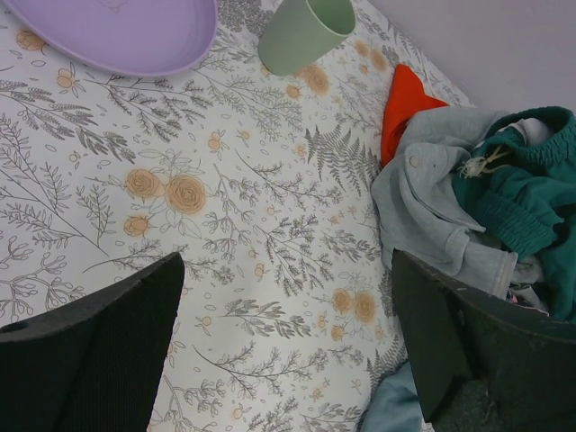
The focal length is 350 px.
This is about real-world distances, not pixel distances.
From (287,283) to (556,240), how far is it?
337 mm

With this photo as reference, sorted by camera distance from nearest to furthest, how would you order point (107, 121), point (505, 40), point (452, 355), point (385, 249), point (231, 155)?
1. point (452, 355)
2. point (107, 121)
3. point (231, 155)
4. point (385, 249)
5. point (505, 40)

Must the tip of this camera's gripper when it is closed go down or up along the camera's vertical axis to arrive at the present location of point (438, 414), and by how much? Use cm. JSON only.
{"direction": "down", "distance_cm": 3.5}

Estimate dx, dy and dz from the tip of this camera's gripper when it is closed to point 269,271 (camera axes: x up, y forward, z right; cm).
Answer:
(-3.8, 22.6, -2.3)

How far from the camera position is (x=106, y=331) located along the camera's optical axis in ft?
0.308

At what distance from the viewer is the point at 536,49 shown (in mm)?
674

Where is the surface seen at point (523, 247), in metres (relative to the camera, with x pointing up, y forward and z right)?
(-0.037, 0.417, 0.274)

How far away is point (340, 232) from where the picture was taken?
1.481 ft

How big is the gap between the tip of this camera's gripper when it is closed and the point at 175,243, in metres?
0.201

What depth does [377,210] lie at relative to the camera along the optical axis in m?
0.506

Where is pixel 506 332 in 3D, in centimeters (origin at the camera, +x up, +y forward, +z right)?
(-2.1, 6.2, 3.8)

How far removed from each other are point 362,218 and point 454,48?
457 millimetres

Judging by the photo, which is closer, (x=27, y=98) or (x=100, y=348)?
(x=100, y=348)

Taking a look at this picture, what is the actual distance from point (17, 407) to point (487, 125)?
60.4 centimetres

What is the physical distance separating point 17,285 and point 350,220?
352mm

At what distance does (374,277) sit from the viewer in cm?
47.1

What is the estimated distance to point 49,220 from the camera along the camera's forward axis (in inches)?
10.45

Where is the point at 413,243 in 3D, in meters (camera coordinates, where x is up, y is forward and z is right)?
(-0.034, 0.457, 0.156)

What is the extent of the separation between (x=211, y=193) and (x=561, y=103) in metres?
0.849

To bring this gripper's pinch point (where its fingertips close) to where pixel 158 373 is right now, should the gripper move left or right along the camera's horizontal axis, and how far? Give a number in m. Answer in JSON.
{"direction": "left", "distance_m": 0.046}

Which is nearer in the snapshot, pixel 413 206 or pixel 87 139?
pixel 87 139

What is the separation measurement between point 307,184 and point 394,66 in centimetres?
33.7

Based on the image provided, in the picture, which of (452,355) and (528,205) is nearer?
(452,355)

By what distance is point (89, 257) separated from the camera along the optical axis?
0.907ft

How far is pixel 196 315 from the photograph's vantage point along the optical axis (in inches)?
12.52

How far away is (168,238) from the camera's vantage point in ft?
1.042

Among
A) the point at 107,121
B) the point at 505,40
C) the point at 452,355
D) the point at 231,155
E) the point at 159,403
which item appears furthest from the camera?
the point at 505,40
